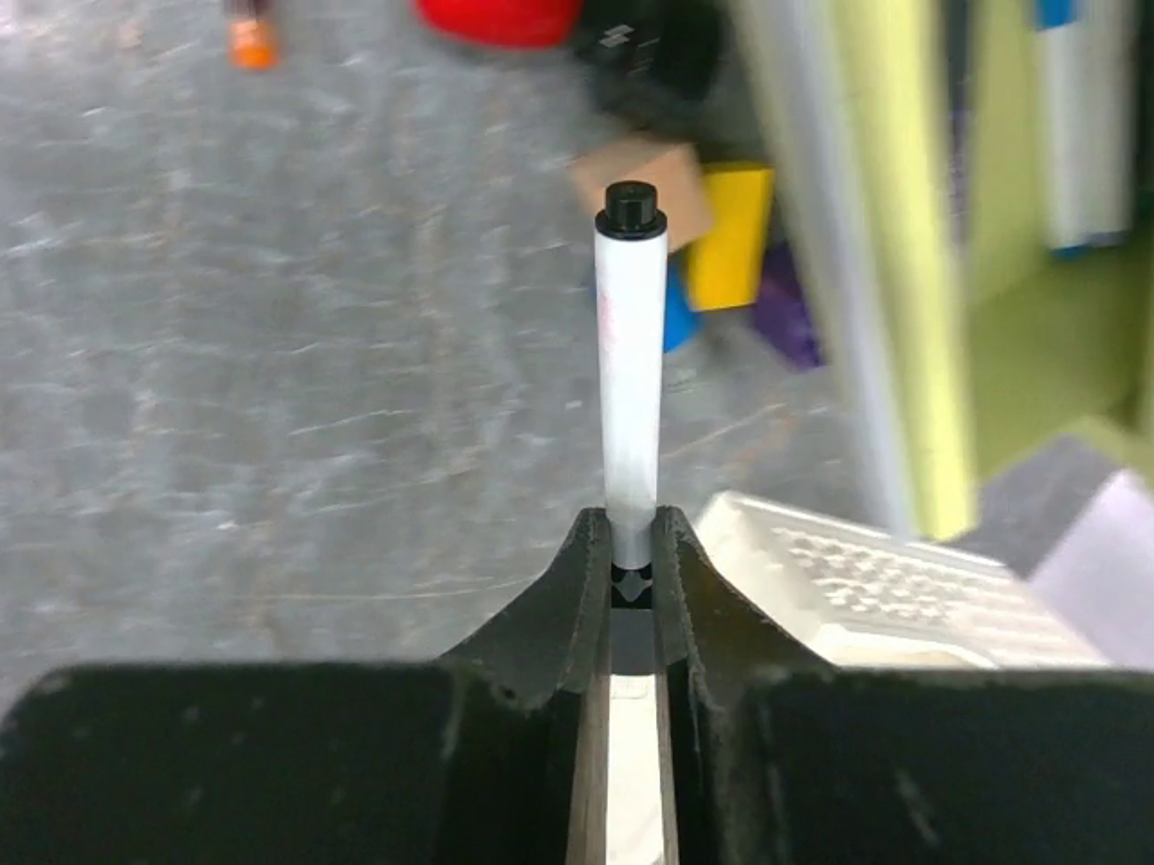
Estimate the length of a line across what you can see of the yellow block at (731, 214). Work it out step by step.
Actual size ≈ 5.1 cm
Opposite edges: (716, 308), (740, 162)
Size in the image = sqrt((740 - 716)^2 + (308 - 162)^2) = 148 px
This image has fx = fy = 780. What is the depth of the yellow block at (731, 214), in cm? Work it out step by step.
Depth = focal length * actual size / size in the image = 780 * 5.1 / 148 = 26.9 cm
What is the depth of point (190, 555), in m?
0.270
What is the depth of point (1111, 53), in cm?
18.5
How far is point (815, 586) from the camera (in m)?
0.327
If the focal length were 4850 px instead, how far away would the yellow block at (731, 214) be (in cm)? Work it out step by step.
Depth = focal length * actual size / size in the image = 4850 * 5.1 / 148 = 167.1 cm
